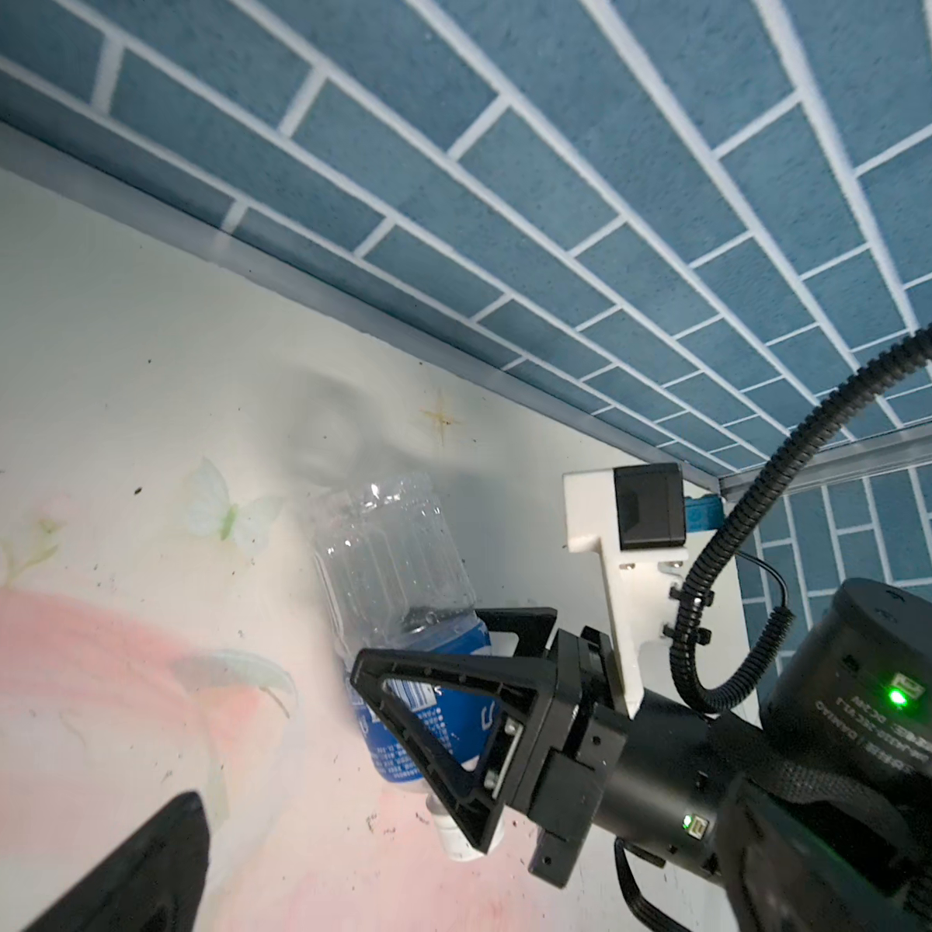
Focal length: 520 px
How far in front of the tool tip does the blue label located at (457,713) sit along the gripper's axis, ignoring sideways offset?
8.5 centimeters more.
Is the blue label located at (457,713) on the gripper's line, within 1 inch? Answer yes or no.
No.
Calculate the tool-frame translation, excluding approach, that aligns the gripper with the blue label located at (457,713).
The gripper should go 0.1 centimeters right and 6.7 centimeters down.
